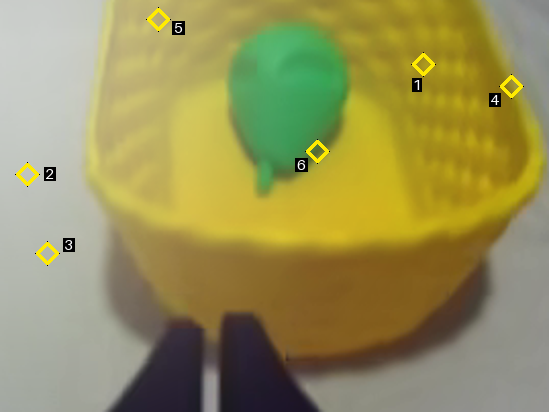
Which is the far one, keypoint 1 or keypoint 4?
keypoint 1
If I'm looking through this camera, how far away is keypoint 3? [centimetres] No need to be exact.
37
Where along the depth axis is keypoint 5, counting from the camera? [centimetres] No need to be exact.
40
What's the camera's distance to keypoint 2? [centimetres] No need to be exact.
41
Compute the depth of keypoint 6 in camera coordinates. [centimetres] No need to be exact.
42
